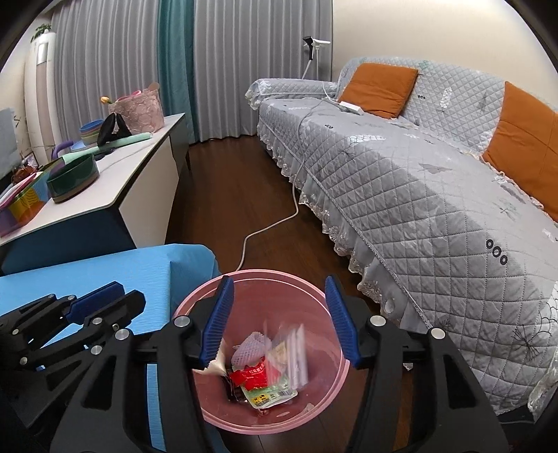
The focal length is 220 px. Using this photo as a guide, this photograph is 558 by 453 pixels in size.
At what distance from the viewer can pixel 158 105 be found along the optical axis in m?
0.659

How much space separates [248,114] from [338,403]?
2.188 m

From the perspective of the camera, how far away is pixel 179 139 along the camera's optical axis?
0.907 m

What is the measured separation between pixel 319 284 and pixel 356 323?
0.590 metres

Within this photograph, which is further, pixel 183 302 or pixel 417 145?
pixel 417 145

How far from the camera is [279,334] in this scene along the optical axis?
0.397m

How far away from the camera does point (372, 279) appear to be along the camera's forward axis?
503mm

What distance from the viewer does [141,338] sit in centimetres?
6.5

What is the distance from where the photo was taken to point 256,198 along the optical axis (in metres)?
1.055

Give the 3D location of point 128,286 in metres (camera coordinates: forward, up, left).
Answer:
(0.256, -0.087, 0.227)

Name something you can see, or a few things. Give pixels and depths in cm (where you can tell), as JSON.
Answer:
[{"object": "white foam net", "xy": [249, 348]}, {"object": "blue table", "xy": [105, 275], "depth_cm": 26.4}, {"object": "clear plastic bag", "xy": [295, 352]}, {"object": "pink bin", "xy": [324, 380]}, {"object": "yellow paper", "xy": [215, 364]}]

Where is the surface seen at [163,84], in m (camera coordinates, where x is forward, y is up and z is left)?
(1.395, 1.295, 1.039)

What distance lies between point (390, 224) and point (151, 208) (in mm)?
552

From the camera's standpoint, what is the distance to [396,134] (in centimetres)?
57.7

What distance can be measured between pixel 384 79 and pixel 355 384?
1380 millimetres

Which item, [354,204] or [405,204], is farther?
[354,204]

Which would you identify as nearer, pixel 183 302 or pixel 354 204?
pixel 183 302

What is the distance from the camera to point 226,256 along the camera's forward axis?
74.2cm
